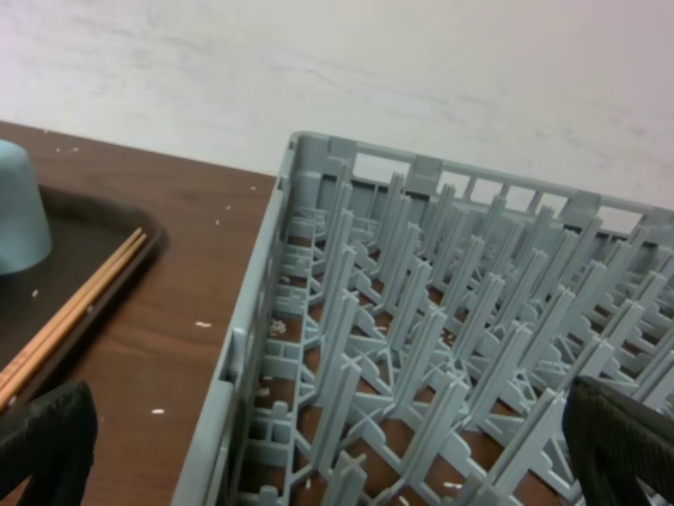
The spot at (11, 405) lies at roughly 9.9 in from the camera.
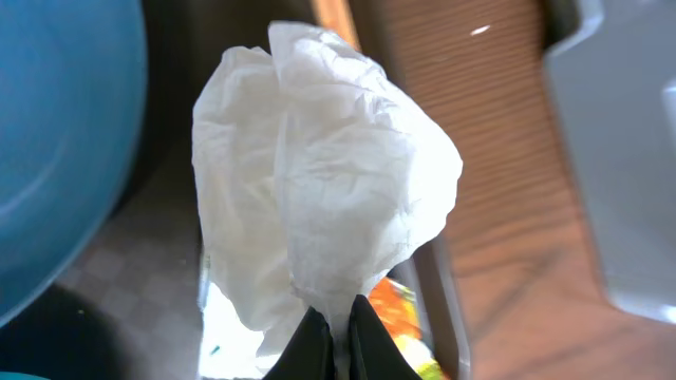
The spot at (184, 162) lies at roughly 6.1 in from the camera.
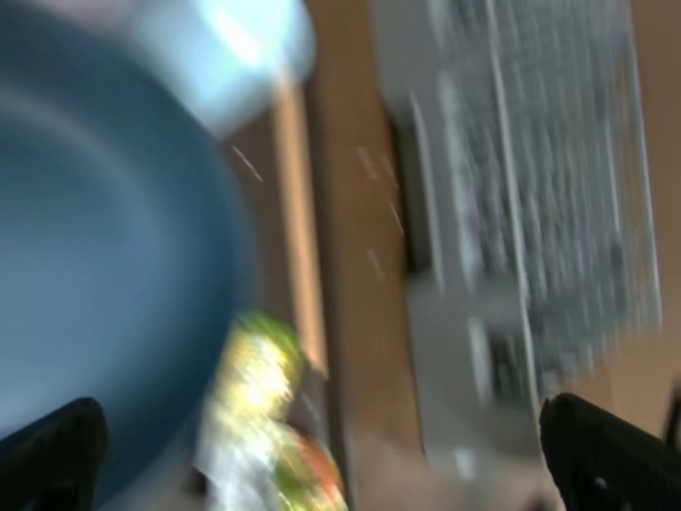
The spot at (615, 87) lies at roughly 24.7 in from the camera.
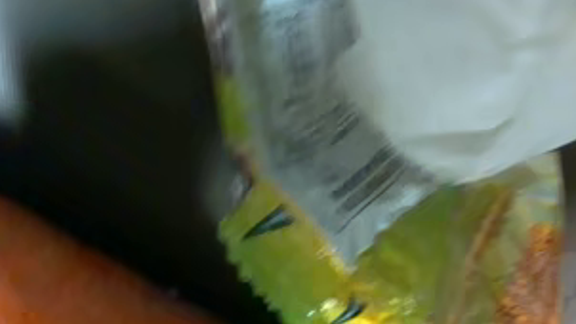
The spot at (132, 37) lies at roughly 3.7 in from the camera.
